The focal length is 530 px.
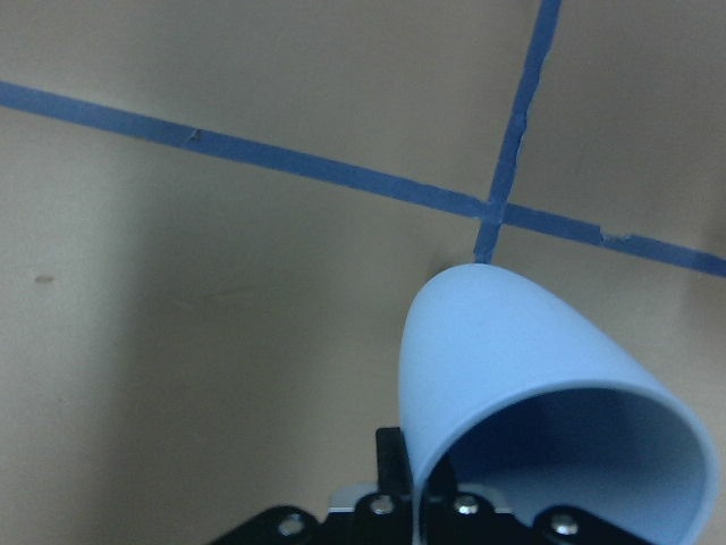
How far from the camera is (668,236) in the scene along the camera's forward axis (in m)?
0.258

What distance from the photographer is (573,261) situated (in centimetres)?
25.5

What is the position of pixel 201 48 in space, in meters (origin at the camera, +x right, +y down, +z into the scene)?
(-0.069, -0.095, 0.221)

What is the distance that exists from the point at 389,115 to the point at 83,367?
178 millimetres

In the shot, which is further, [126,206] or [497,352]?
[126,206]

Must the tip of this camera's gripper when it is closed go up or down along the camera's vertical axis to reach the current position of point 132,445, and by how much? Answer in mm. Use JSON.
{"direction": "down", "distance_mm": 22}

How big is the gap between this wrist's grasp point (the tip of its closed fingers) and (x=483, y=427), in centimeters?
4.9

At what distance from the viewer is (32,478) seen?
9.51 inches

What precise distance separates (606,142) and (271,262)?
0.166m

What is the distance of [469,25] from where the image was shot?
0.761ft

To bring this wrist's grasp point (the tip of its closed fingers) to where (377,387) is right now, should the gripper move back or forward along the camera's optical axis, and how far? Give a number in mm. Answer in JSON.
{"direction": "forward", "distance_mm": 94}

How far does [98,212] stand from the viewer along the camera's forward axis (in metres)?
0.227

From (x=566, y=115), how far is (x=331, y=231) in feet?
0.397

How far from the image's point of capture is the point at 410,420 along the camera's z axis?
14.8 cm

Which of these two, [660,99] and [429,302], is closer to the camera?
[429,302]

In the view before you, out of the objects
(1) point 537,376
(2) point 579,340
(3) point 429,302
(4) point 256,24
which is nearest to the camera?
(1) point 537,376

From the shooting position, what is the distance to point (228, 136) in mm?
228

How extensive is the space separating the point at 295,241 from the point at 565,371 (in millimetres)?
142

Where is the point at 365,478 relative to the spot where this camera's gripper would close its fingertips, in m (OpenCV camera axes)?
(-0.013, 0.044, 0.101)

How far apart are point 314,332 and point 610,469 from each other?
0.443 ft

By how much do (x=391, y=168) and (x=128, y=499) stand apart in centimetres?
19.8

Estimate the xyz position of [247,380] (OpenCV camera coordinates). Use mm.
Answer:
(-55, 50, 246)

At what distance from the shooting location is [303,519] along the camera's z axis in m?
0.107

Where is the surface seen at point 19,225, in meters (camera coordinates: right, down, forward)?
(-0.148, -0.021, 0.224)

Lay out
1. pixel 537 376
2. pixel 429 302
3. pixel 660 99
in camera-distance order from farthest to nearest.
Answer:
pixel 660 99 > pixel 429 302 > pixel 537 376

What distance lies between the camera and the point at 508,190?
24.6 cm

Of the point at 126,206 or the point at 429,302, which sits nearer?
the point at 429,302
